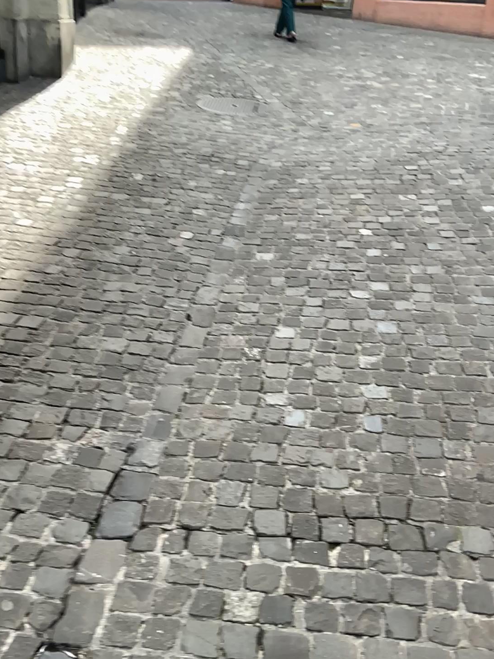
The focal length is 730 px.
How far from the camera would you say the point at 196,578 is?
195cm

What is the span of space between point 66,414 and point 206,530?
755 mm

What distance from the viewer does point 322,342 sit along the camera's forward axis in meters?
3.07

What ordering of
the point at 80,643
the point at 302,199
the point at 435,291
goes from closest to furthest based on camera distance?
the point at 80,643 → the point at 435,291 → the point at 302,199

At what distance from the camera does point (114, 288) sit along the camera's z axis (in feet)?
11.5

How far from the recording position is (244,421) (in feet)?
8.48

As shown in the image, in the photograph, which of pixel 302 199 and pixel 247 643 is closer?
pixel 247 643

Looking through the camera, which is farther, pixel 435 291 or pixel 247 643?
pixel 435 291

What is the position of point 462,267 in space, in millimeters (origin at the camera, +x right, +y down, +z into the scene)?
(1111, -319, 3709)

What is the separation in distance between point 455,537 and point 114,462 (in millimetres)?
1082

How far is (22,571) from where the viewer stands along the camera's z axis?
1952 mm

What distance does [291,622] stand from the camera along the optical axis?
1820 millimetres

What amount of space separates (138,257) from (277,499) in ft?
6.38

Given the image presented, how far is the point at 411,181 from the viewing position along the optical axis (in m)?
4.93

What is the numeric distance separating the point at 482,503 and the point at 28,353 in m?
1.80

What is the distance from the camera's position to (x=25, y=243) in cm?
388

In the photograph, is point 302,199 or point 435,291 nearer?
point 435,291

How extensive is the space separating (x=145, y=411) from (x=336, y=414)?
69cm

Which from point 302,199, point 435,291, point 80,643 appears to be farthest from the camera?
point 302,199

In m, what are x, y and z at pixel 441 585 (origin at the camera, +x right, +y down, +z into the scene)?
(0.52, 0.68, 1.92)

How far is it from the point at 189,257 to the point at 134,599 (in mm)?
2239

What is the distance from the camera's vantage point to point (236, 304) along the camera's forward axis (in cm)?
339

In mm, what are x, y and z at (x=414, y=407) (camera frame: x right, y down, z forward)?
(614, 286, 2648)
